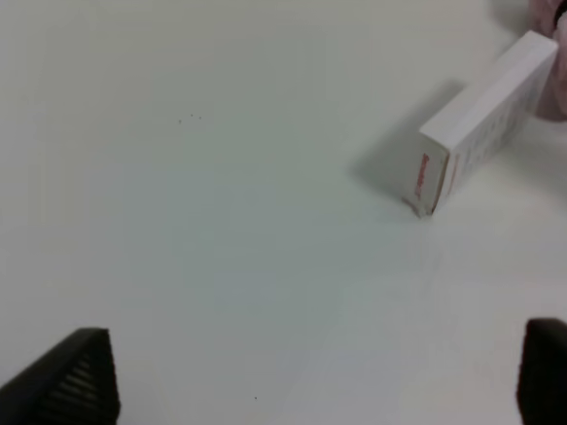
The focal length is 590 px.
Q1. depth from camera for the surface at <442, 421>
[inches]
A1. Approximately 14.7 in.

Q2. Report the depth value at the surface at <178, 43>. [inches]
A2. About 24.5 in.

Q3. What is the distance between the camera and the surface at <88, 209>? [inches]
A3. Roughly 18.8 in.

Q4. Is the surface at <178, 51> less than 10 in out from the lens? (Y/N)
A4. N

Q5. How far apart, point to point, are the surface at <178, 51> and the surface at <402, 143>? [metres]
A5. Approximately 0.254 m.

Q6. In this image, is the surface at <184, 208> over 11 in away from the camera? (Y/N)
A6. Y

